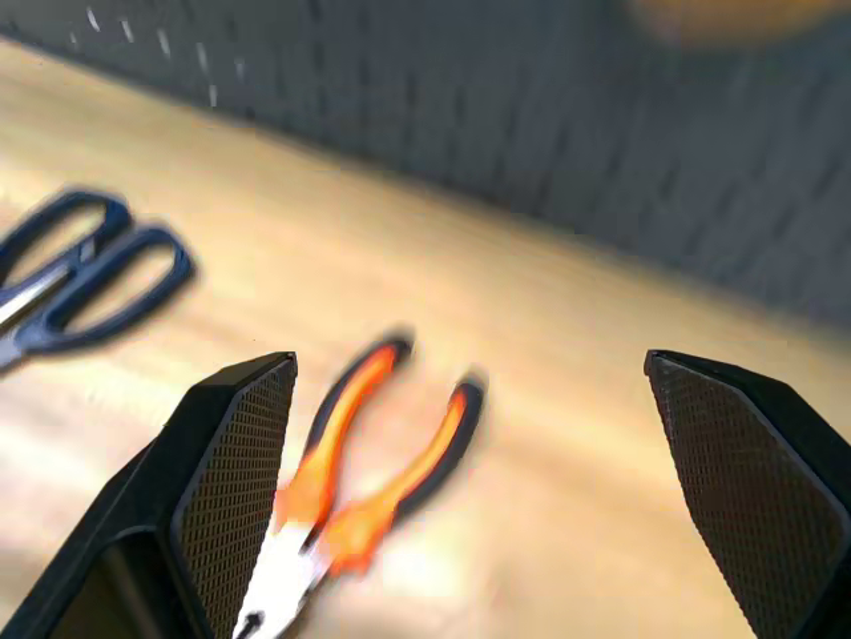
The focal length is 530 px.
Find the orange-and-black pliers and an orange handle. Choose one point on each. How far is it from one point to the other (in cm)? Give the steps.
Orange-and-black pliers: at (311, 545), depth ≈ 18.4 cm
Orange handle: at (350, 539), depth ≈ 18.5 cm
Gap in the image plane ≈ 1.3 cm
Depth gap = 18.5 − 18.4 = 0.1 cm
Distance = √(gap in the image plane² + depth gap²) = √(1.3² + 0.1²) = 1.3 cm
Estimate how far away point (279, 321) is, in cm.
24.2
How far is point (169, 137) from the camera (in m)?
0.297
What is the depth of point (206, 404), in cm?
7.4
